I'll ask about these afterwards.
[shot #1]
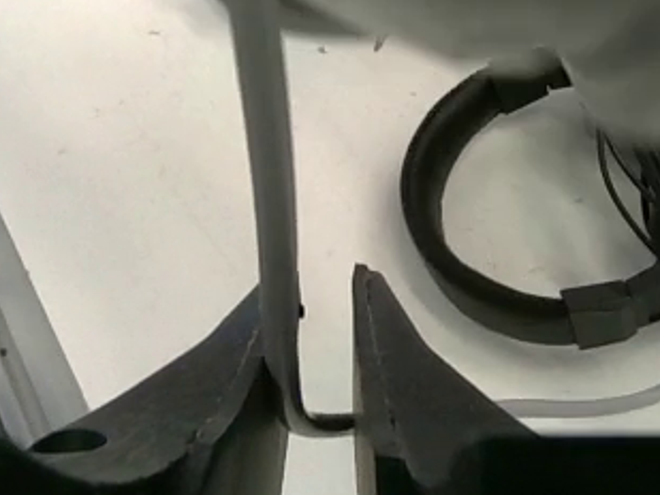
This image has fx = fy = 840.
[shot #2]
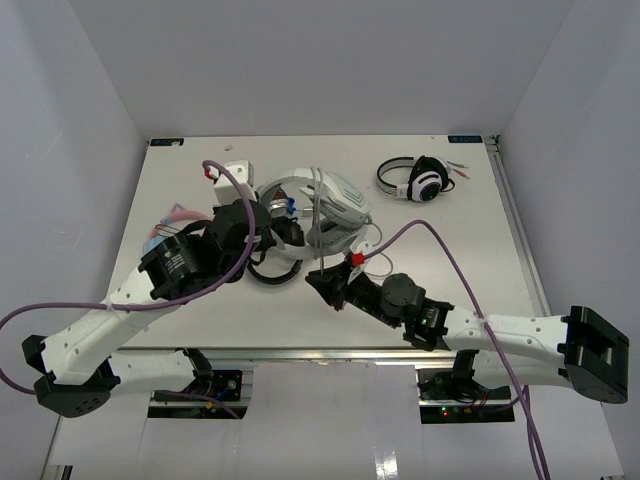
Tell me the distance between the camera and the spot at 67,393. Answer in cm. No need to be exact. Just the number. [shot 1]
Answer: 40
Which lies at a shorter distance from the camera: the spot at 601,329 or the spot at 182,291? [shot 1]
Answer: spot at 601,329
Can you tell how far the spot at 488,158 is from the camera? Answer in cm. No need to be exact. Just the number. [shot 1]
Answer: 42
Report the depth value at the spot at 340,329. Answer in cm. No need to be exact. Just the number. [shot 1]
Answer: 39
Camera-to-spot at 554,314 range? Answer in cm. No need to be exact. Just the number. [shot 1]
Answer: 33
